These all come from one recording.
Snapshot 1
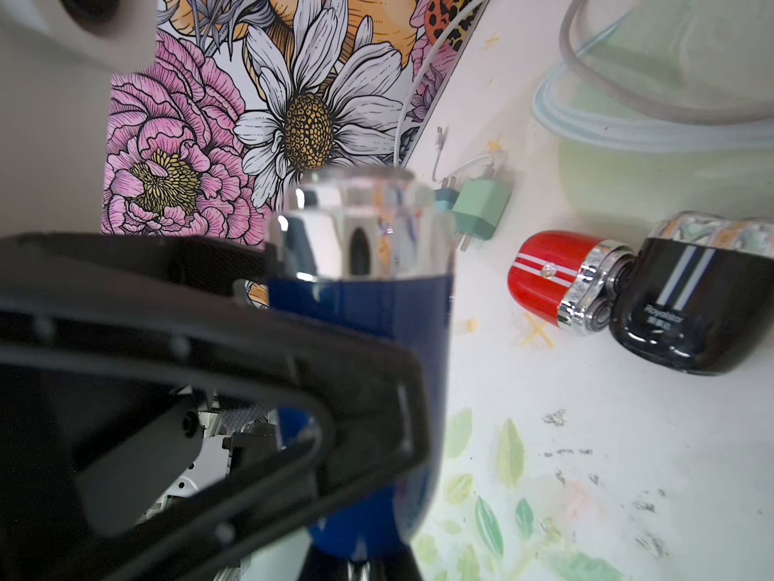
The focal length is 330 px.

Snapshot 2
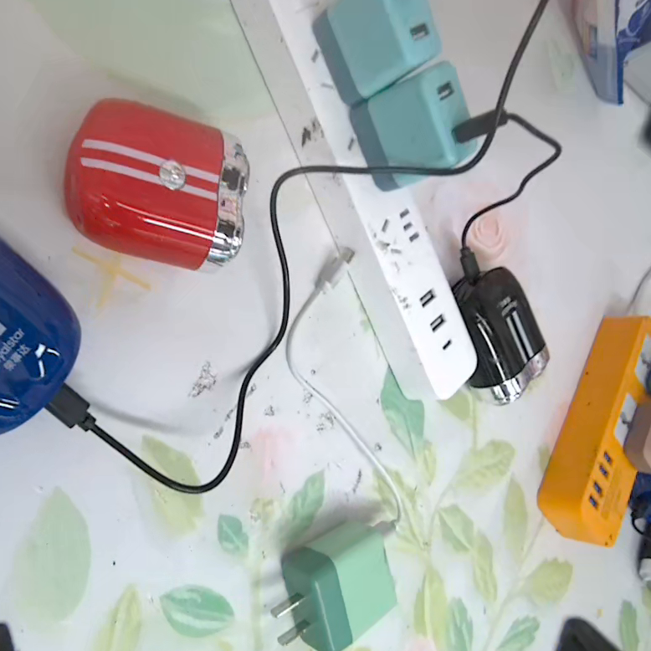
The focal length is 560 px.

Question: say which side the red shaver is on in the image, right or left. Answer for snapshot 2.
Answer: left

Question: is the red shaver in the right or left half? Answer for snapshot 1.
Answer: right

